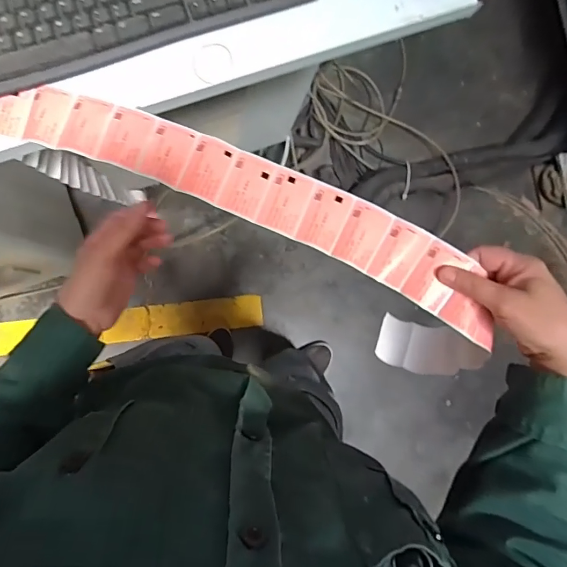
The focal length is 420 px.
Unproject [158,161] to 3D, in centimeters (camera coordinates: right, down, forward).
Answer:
(-12.2, -11.9, 39.1)

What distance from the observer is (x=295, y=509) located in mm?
266

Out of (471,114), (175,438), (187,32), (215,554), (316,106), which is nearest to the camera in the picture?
(215,554)

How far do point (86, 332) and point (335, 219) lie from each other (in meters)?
0.260

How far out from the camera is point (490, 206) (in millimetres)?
1489

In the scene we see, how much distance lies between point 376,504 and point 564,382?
0.193m

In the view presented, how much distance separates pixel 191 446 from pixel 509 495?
0.855ft

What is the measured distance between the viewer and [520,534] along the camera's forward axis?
359 millimetres

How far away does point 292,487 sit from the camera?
28.4cm

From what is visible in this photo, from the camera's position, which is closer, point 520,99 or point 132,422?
point 132,422

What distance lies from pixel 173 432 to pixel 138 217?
0.646 feet

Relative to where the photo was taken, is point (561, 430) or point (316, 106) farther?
point (316, 106)

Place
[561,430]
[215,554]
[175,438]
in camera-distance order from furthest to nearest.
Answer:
[561,430] → [175,438] → [215,554]

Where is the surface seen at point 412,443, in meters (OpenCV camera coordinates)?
(0.396, 0.491, 1.395)

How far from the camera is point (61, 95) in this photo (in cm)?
38.3

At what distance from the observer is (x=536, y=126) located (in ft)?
4.811

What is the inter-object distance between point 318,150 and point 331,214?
3.279 ft

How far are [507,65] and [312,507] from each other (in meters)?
1.775

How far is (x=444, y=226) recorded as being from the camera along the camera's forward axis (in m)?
1.400

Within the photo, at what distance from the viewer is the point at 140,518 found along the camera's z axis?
22.6cm

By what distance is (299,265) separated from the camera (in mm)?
1364

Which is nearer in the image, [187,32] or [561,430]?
[561,430]

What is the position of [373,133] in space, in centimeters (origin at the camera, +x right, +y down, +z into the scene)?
(29.9, -50.7, 139.9)
